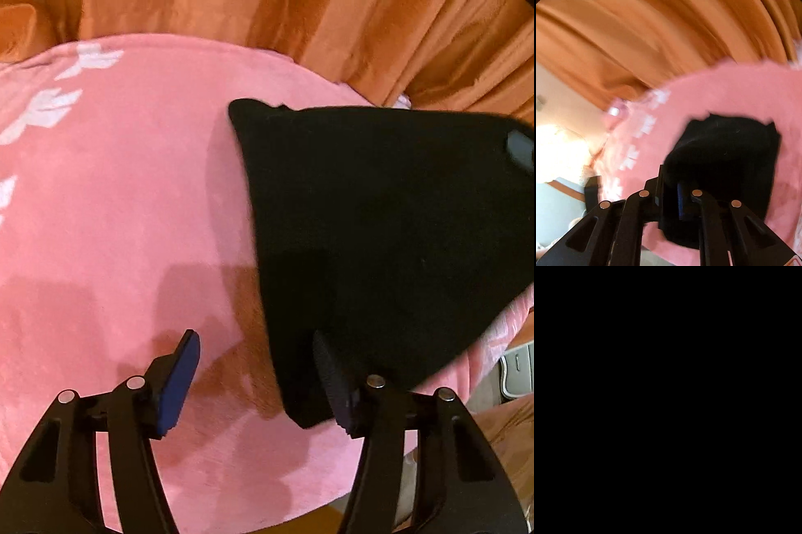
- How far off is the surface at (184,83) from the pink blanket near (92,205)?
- 8.0 inches
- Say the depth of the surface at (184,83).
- 9.2 inches
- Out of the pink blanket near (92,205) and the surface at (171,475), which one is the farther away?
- the pink blanket near (92,205)
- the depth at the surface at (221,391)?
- 4.9 inches
